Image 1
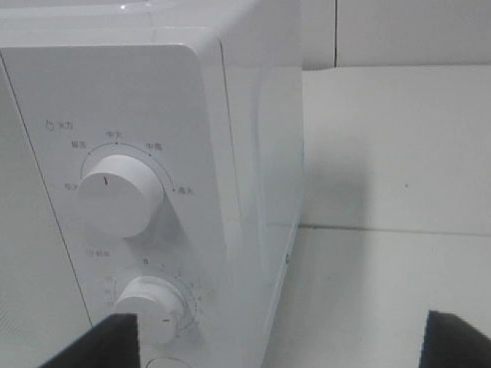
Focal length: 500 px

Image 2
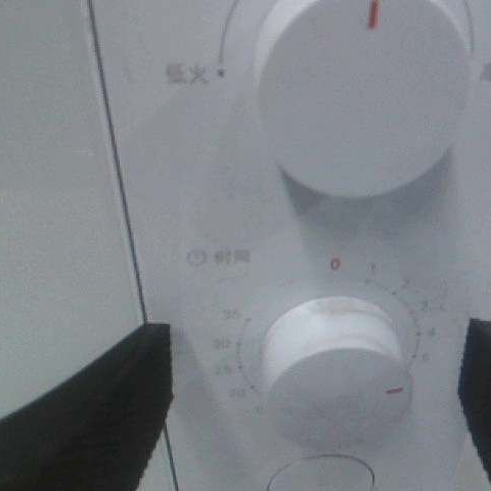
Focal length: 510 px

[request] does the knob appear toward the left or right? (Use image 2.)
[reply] right
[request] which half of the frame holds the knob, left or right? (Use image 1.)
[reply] left
